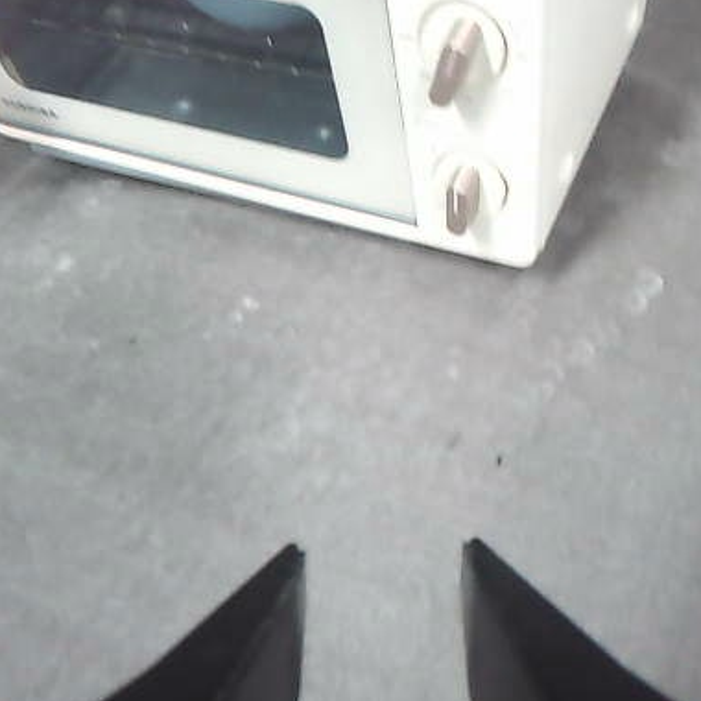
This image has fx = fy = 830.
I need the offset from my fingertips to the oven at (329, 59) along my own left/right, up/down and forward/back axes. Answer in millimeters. 23 mm to the left, 67 mm up and 291 mm forward
